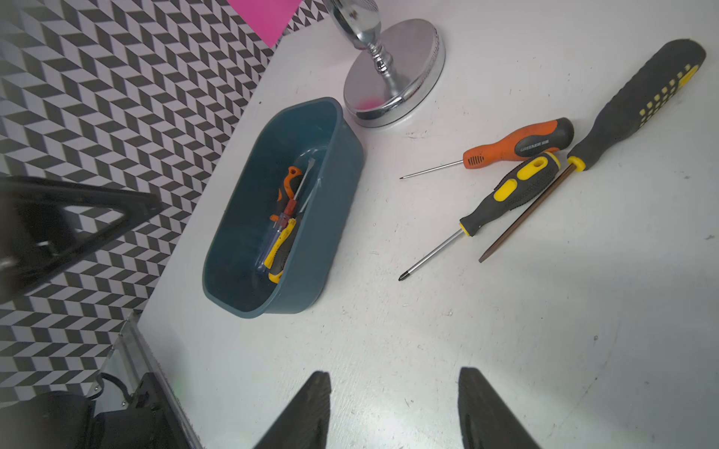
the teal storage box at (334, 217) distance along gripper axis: 18.9 centimeters
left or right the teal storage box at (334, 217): left
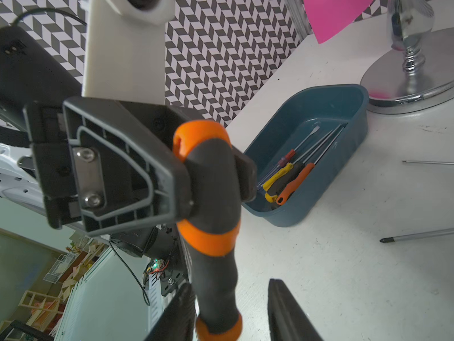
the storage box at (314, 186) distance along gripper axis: 16.5 centimeters
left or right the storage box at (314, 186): right
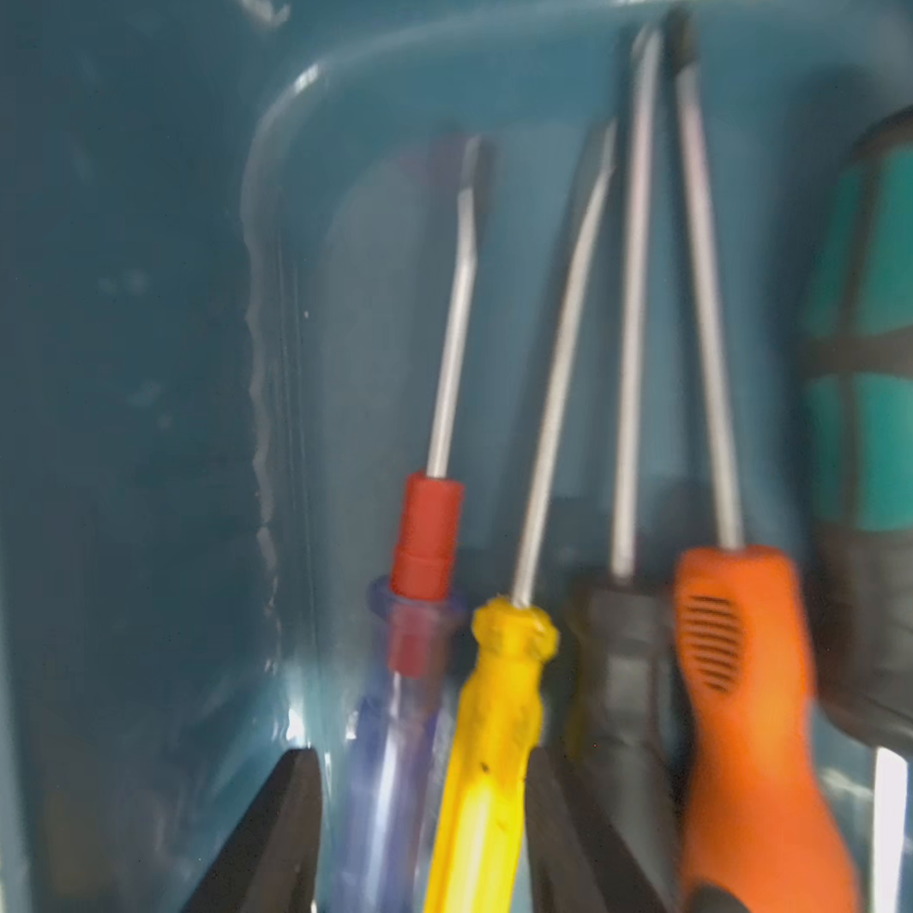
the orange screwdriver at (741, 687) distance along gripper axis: 1.1 centimeters
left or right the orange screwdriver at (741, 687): right
